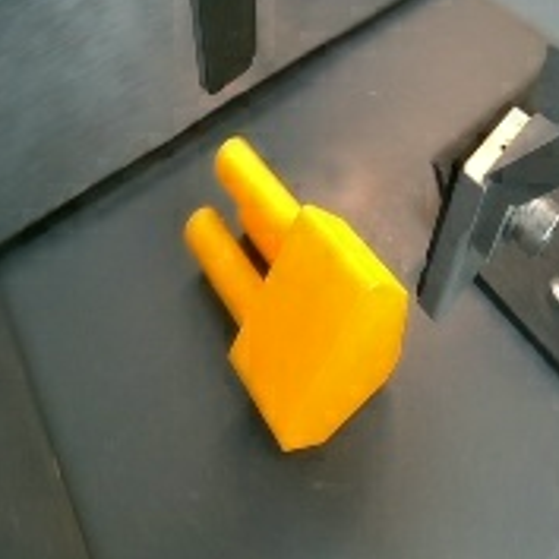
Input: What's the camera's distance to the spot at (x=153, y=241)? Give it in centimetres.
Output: 27.4 cm
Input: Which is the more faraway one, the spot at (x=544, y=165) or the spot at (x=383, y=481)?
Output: the spot at (x=383, y=481)
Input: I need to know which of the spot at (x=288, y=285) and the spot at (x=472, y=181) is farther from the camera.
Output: the spot at (x=288, y=285)
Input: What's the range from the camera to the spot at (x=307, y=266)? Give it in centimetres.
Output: 19.2 cm
